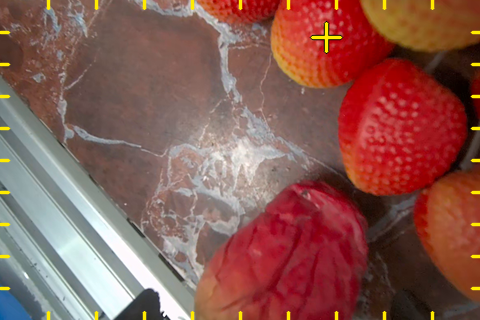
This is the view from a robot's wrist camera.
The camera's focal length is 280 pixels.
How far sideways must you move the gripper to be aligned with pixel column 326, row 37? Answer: For pixel column 326, row 37: 0.6 inches to the right.
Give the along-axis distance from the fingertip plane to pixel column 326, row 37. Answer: 0.8 inches.
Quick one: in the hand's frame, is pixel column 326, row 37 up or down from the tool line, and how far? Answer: Moving 3.0 inches up aligns it.
